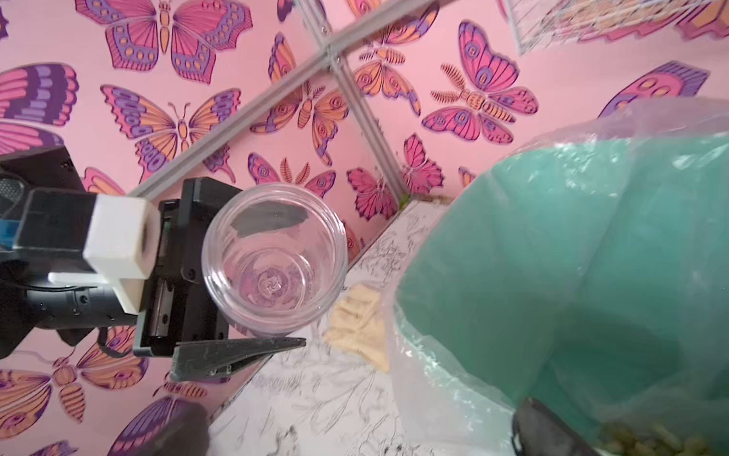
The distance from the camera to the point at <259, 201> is 18.8 cm.
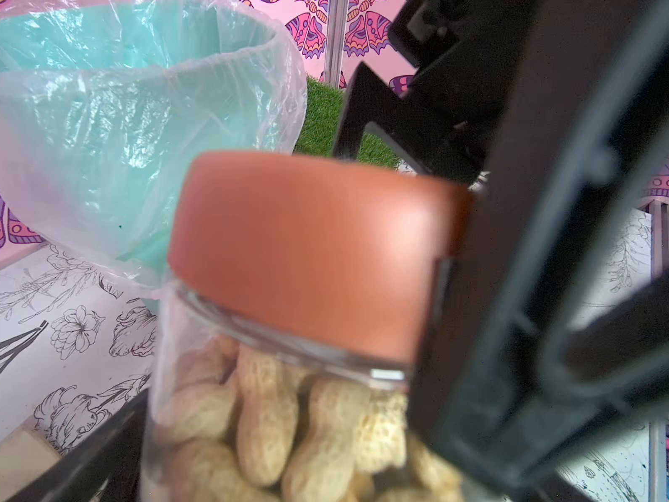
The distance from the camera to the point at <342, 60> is 76.8 cm.
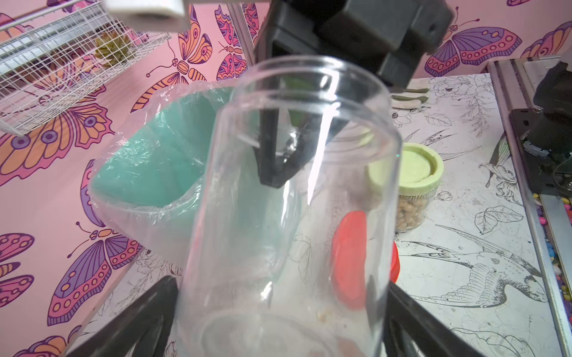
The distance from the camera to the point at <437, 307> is 27.8 cm.
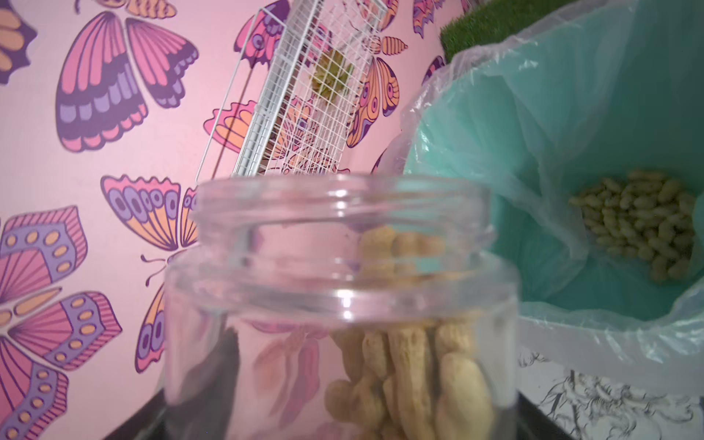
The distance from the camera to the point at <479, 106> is 26.2 cm.
